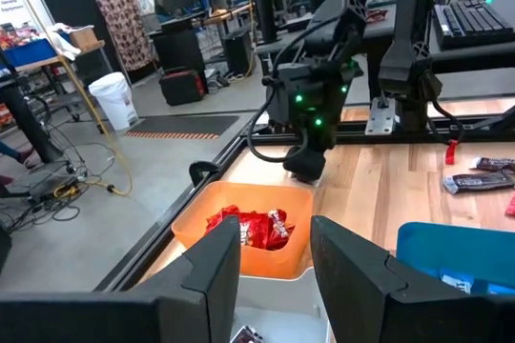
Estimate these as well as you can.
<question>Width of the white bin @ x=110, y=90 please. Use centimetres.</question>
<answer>My estimate is 37.4 cm.</answer>
